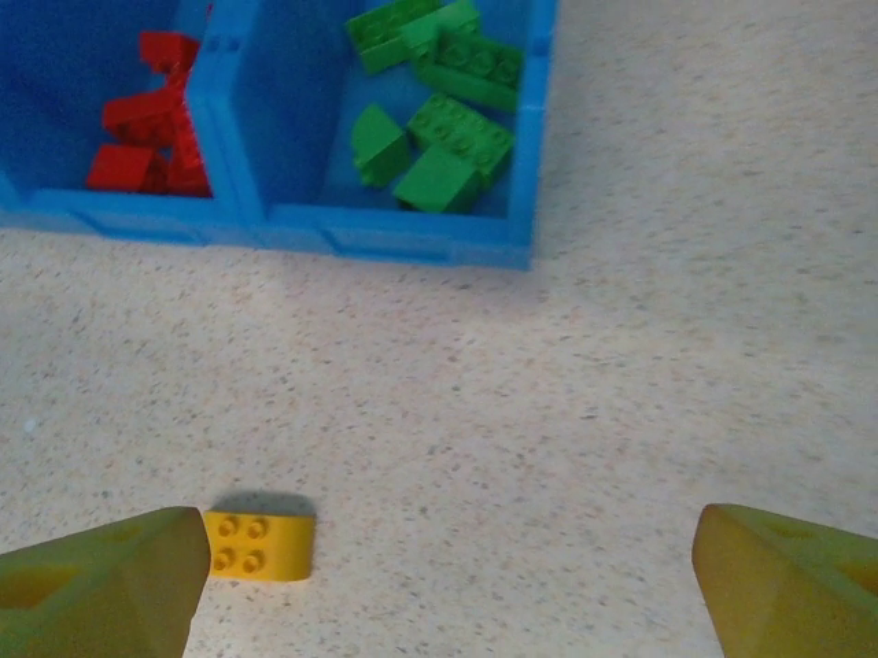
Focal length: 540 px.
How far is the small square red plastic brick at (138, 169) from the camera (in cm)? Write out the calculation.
Actual span ≈ 4.6 cm
Edge pixels: (92, 166), (167, 172)
Span in the image = sqrt((167 - 92)^2 + (172 - 166)^2) = 75 px
Depth = focal length * actual span / span in the image = 540 * 4.6 / 75 = 33.1 cm
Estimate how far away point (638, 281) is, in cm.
30.7
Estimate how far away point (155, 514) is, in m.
0.086
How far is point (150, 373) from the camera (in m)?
0.331
